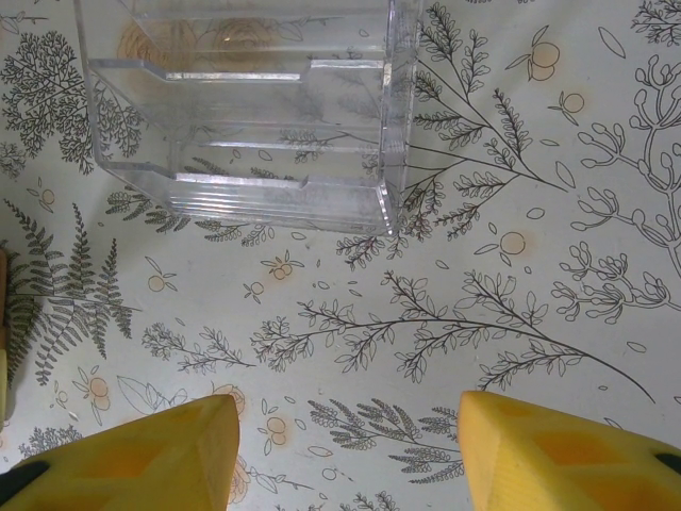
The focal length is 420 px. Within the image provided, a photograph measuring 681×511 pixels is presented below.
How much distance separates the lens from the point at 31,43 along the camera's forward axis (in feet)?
0.656

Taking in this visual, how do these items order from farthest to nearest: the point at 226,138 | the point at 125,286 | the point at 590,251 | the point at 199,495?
the point at 125,286 > the point at 226,138 > the point at 590,251 > the point at 199,495

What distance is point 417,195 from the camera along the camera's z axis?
0.544ft

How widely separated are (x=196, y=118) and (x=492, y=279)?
14.3 centimetres

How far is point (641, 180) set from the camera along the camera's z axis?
0.484ft

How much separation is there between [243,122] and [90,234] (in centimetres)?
9.8

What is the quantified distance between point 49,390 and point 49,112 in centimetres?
14.4

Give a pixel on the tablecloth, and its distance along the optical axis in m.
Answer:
(479, 267), 0.163 m

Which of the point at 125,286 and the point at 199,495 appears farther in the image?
the point at 125,286

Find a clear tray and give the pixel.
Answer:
(239, 196)

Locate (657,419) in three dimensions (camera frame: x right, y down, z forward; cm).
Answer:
(11.8, 6.2, 15.5)

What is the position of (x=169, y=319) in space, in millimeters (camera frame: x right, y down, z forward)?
(-83, 31, 198)

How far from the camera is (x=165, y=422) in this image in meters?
0.077

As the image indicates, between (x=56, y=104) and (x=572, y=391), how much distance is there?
265 millimetres

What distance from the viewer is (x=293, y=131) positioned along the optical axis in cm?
17.4

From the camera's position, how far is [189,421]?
0.077m

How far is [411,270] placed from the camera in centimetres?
17.0

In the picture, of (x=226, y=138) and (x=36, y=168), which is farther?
(x=36, y=168)

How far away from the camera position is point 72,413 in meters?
0.218
